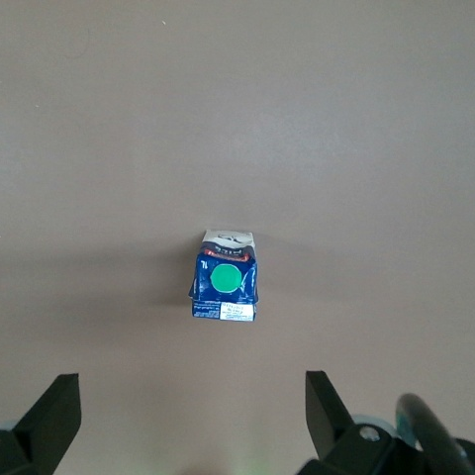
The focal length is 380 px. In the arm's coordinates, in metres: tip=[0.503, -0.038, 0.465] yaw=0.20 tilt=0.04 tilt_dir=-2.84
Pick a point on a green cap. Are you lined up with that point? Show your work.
Green cap: at (226, 277)
Going straight down, the gripper lands at: (215, 261)
Offset right in the picture ≈ 0.013 m
Offset up in the picture ≈ -0.017 m
Picture right, in the arm's axes = (cos(yaw), sin(yaw)) = (cos(0.20), sin(0.20)) = (0.980, 0.199)
Picture up, in the arm's axes = (-sin(yaw), cos(yaw)) = (-0.199, 0.980)
Move = offset right * picture right + offset up * picture up = 0.013 * (0.980, 0.199) + (-0.017) * (-0.199, 0.980) = (0.016, -0.014) m
Target = tip + move = (0.503, -0.038) + (0.016, -0.014) = (0.519, -0.052) m
Distance to move = sqrt(0.016^2 + (-0.014)^2) = 0.021 m
Lined up (within 0.02 m)? 0.021 >= 0.02, so no
